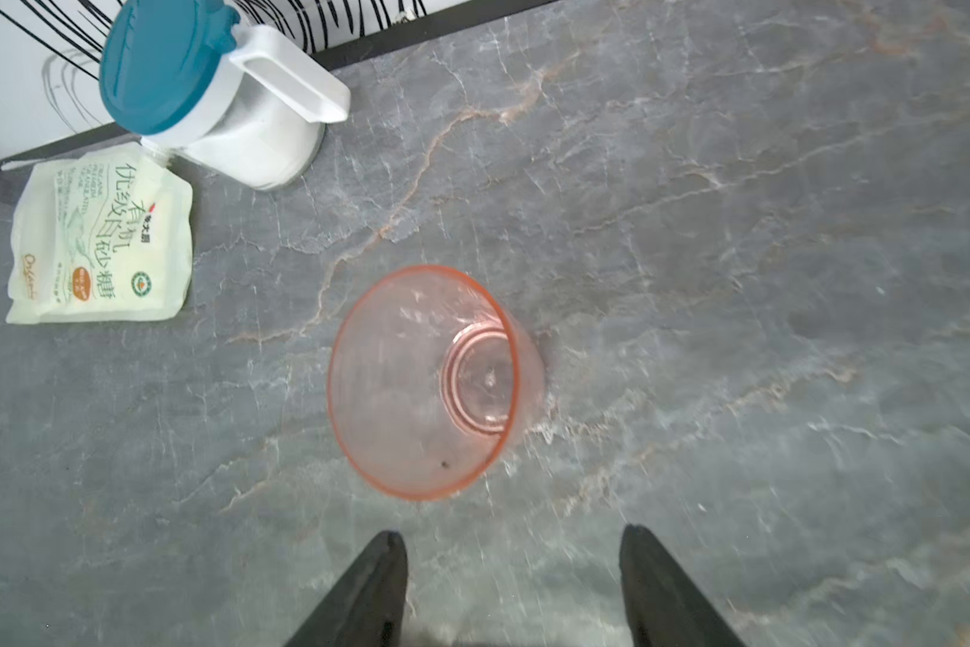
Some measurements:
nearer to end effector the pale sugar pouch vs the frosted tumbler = frosted tumbler
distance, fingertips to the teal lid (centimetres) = 27.3
